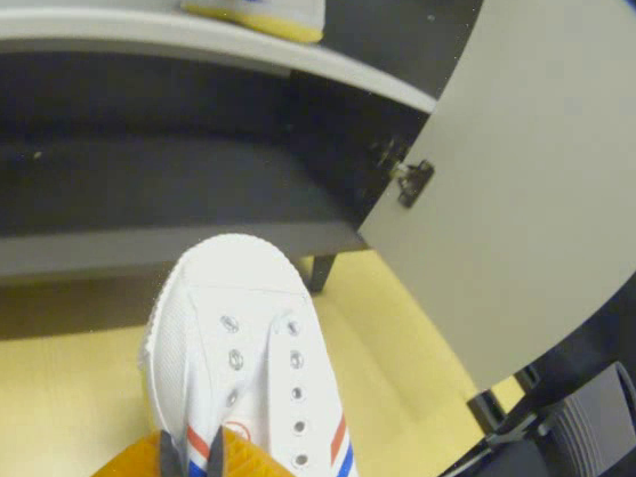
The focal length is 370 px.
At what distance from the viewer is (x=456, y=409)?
0.37 meters

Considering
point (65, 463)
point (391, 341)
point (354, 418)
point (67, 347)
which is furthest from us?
point (391, 341)

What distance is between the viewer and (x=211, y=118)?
387 millimetres

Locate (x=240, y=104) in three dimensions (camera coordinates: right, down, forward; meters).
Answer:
(-0.082, -0.183, 0.405)

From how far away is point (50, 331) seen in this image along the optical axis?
22.6 cm

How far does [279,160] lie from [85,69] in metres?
0.23

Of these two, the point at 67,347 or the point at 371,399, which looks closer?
the point at 67,347

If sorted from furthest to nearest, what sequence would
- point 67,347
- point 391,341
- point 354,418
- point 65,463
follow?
point 391,341 → point 354,418 → point 67,347 → point 65,463

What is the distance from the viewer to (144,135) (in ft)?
1.01

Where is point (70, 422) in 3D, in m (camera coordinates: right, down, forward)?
(-0.162, 0.152, 0.181)

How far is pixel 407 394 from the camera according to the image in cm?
35.5

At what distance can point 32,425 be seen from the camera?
0.16 meters

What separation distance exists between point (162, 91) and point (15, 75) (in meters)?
0.16

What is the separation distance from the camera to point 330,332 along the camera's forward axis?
375mm

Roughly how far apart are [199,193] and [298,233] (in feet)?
0.28

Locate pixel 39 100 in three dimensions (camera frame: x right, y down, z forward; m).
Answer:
(-0.254, -0.164, 0.255)

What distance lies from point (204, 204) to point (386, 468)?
1.021ft

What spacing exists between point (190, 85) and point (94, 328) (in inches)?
12.05

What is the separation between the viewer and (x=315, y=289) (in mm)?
419

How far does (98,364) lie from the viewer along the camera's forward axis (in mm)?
229

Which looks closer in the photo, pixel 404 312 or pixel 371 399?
pixel 371 399

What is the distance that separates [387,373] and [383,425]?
0.07 meters

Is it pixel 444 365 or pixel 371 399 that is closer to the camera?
pixel 371 399
